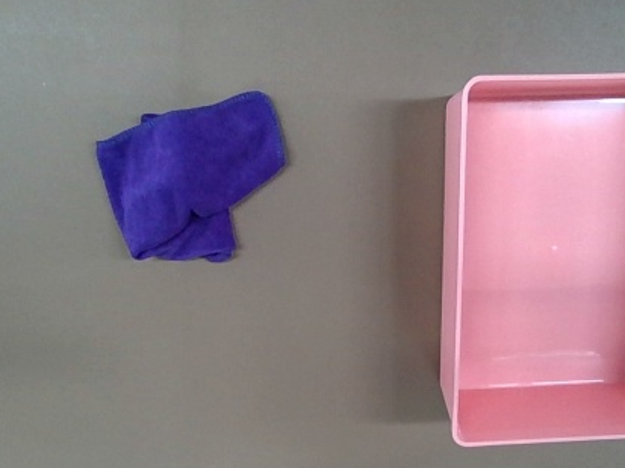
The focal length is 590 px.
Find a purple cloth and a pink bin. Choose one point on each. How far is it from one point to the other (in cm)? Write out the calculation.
Purple cloth: at (179, 168), depth ≈ 52.2 cm
Pink bin: at (595, 185), depth ≈ 56.9 cm
Gap across the image ≈ 39.4 cm
Depth gap = 56.9 - 52.2 = 4.7 cm
Straight-line distance = √(gap across the image² + depth gap²) = √(39.4² + 4.7²) = 39.7 cm
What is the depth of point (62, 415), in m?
0.62
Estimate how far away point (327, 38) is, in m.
0.53
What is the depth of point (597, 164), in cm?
56.3
